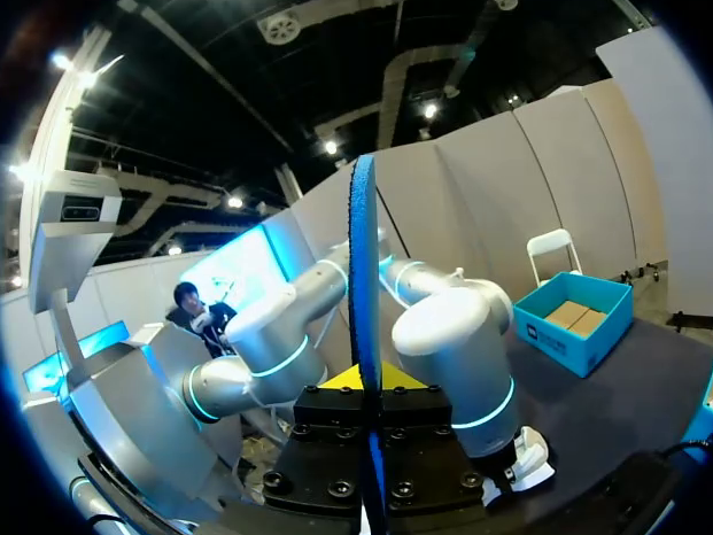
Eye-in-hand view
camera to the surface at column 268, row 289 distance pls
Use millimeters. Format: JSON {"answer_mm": 1945}
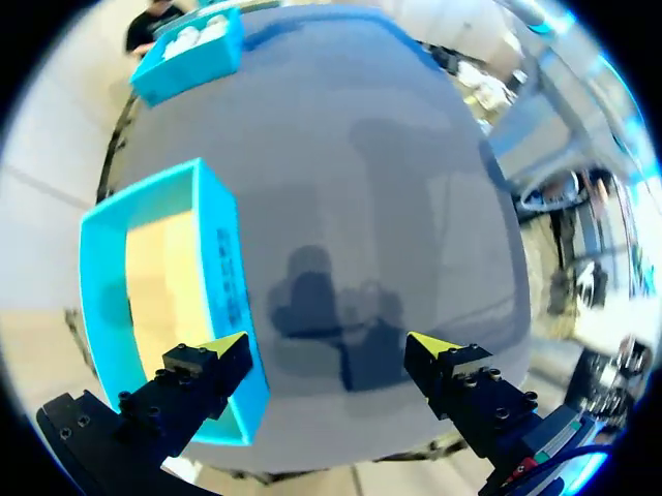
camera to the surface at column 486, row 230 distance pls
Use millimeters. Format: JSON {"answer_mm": 390}
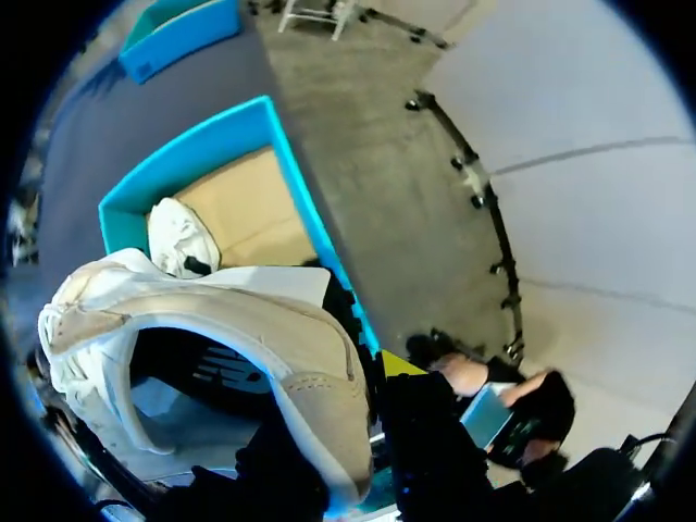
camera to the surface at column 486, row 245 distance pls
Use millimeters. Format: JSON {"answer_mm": 1482}
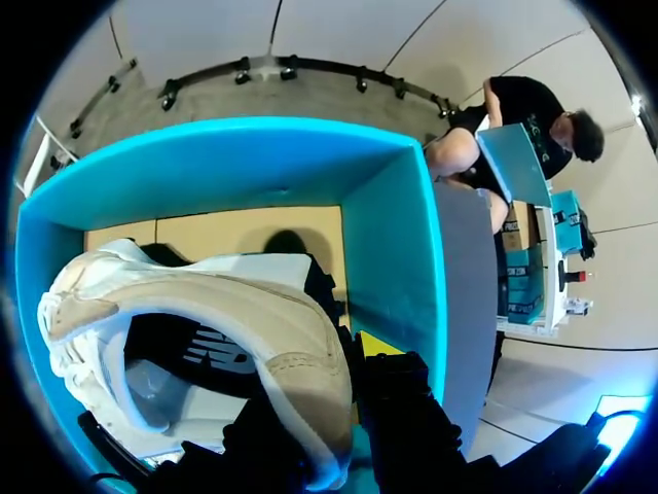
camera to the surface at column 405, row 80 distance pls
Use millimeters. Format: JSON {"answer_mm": 1271}
